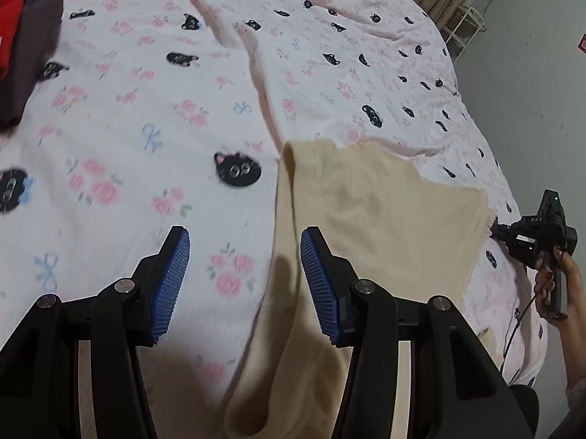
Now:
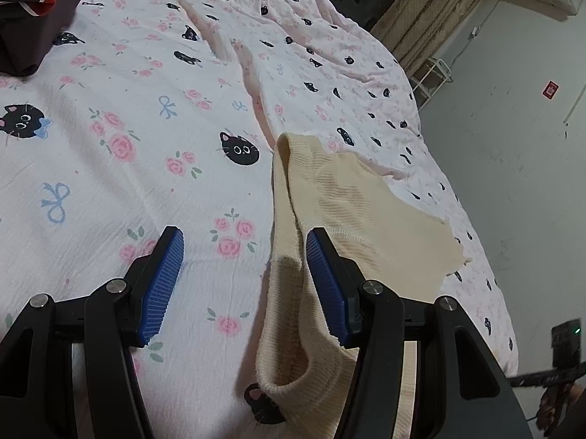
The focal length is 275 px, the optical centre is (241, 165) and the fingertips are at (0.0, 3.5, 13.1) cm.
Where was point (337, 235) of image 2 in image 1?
[346, 248]
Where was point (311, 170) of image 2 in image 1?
[320, 183]
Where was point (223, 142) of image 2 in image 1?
[217, 166]
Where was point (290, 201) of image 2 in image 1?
[295, 225]
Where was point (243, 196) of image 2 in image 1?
[239, 228]
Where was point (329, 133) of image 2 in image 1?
[353, 114]
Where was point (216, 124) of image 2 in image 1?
[211, 144]
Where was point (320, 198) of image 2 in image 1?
[329, 214]
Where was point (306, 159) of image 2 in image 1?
[314, 170]
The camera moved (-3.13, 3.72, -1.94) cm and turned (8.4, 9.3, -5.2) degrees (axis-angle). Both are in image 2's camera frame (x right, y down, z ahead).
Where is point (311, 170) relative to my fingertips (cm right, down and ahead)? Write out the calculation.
In image 1: (320, 183)
Lens distortion: small
With the camera's turn undone = (320, 183) rotated by (-8.4, -9.3, 5.2) degrees = (271, 228)
Parallax in y = 228 - 170 = 58 px
Pixels from centre = 228 - 165 = 63 px
Depth = (focal length * move down - pixels from centre * move ahead) / parallax = (275 * 3.72 - 63 * (-1.94)) / 58 = (1023 - (-122.22)) / 58 = 1145.22 / 58 = 19.7 cm
Right of the camera = (x - centre x) * depth / focal length = (311 - 241) * 19.7 / 275 = 5.0 cm
Down from the camera = (y - centre y) * depth / focal length = (170 - 165) * 19.7 / 275 = 0.4 cm
Offset = (right, down, depth) - fingertips = (5.0, 0.4, 19.7) - (0.0, 3.5, 13.1) = (5.0, -3.1, 6.6) cm
Between the fingers? no
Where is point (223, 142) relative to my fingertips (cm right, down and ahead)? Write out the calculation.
In image 1: (217, 166)
Lens distortion: small
With the camera's turn undone = (217, 166) rotated by (-8.4, -9.3, 5.2) degrees = (169, 203)
Parallax in y = 203 - 142 = 61 px
Pixels from centre = 203 - 165 = 38 px
Depth = (focal length * move down - pixels from centre * move ahead) / parallax = (275 * 3.72 - 38 * (-1.94)) / 61 = (1023 - (-73.72)) / 61 = 1096.72 / 61 = 18.0 cm
Right of the camera = (x - centre x) * depth / focal length = (223 - 241) * 18.0 / 275 = -1.2 cm
Down from the camera = (y - centre y) * depth / focal length = (142 - 165) * 18.0 / 275 = -1.5 cm
Offset = (right, down, depth) - fingertips = (-1.2, -1.5, 18.0) - (0.0, 3.5, 13.1) = (-1.2, -5.0, 4.9) cm
Between the fingers? no
